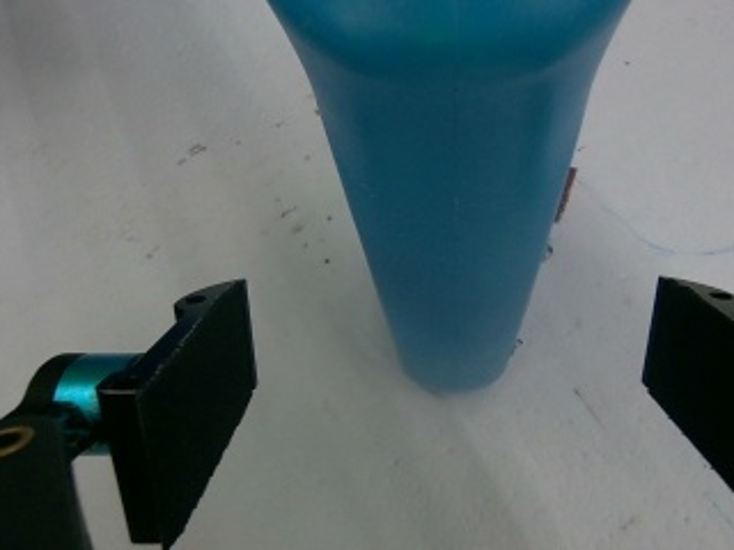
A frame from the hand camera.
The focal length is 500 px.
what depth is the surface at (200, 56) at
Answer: 28.7 cm
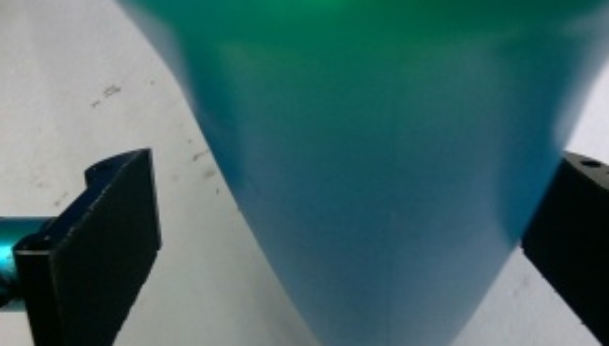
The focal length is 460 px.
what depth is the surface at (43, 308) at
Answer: 6.5 cm
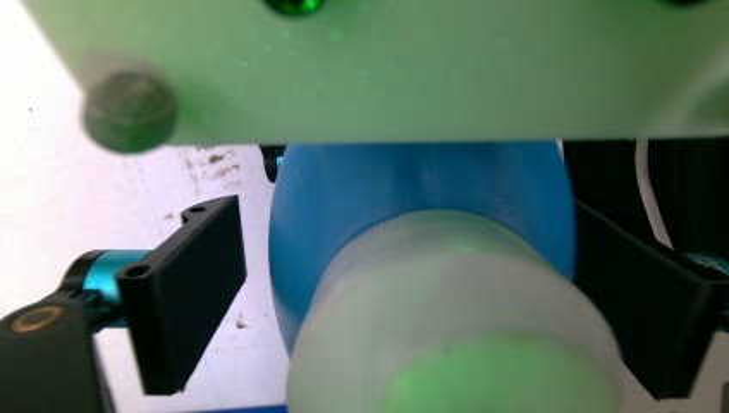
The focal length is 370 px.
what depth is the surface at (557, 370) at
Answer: 4.7 cm
